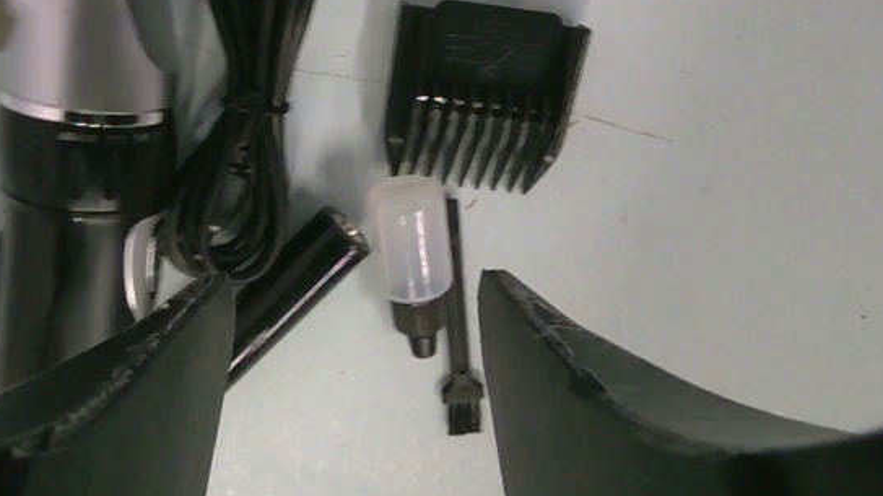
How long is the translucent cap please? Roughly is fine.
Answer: 35 millimeters
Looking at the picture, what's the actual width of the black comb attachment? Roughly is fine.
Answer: 47 millimeters
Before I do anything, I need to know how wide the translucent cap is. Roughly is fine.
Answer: 20 millimeters
